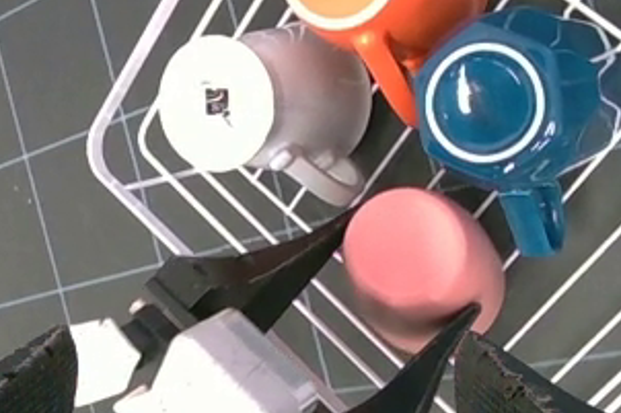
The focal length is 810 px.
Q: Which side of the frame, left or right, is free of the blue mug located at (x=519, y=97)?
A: left
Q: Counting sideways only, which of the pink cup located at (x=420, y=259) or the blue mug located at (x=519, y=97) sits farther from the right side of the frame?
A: the pink cup
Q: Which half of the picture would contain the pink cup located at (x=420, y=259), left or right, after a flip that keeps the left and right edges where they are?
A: right
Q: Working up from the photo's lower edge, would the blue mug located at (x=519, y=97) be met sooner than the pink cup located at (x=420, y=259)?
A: no
